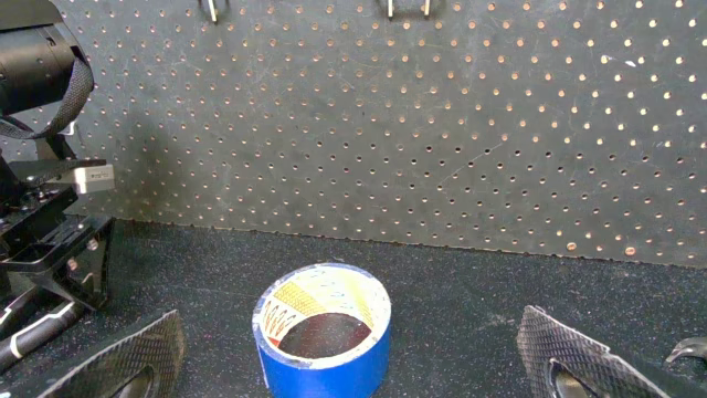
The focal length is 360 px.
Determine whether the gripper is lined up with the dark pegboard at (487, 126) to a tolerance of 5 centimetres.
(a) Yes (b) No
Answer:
(b)
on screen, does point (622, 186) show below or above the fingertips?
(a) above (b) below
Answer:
(a)
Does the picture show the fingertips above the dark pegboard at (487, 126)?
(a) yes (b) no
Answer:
(b)
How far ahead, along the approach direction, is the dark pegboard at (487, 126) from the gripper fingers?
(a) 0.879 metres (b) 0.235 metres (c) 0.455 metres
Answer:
(b)
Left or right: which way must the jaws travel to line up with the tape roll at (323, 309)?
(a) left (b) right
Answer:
(a)
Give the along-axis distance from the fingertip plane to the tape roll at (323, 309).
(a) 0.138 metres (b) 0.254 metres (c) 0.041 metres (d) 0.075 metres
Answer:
(a)
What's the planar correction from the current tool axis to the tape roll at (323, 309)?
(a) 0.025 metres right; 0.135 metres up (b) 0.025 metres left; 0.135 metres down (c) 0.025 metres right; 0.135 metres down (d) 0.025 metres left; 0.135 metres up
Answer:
(b)
